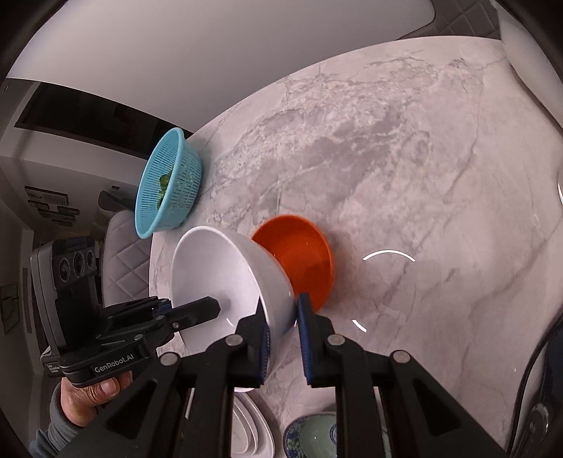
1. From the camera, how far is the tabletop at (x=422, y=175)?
The camera is 18.1 centimetres from the tabletop at (x=422, y=175).
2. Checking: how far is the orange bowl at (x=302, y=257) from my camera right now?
24.6 centimetres or so.
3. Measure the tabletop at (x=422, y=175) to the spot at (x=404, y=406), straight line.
Estimated: 21.3 centimetres.
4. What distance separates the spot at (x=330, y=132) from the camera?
The spot at (x=330, y=132) sits about 25.3 centimetres away.
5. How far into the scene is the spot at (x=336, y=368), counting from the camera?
The depth is 6.7 centimetres.
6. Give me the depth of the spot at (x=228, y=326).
That's 17.1 centimetres.
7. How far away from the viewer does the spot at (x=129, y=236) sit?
The depth is 69.7 centimetres.
